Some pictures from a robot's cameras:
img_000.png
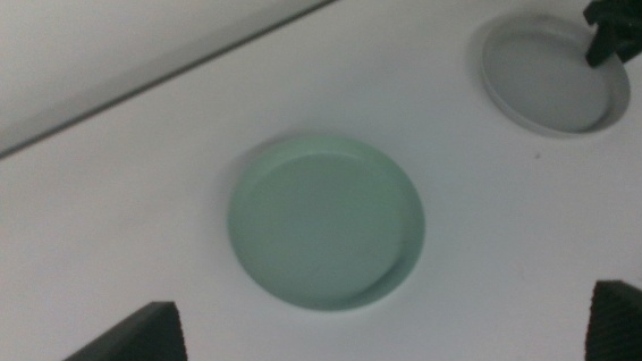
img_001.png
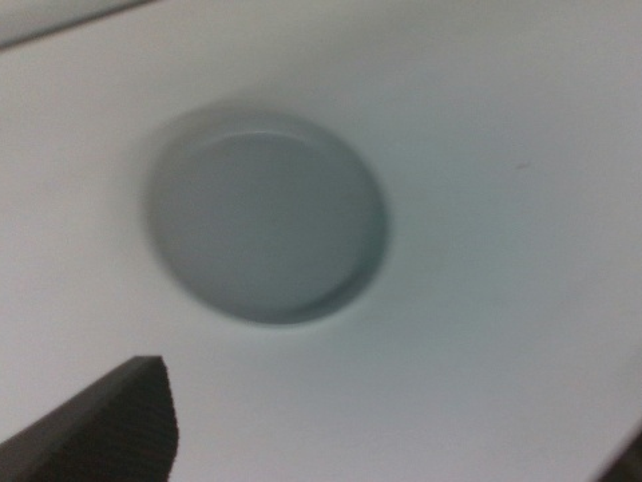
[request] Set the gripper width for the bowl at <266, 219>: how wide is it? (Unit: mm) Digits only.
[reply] 198
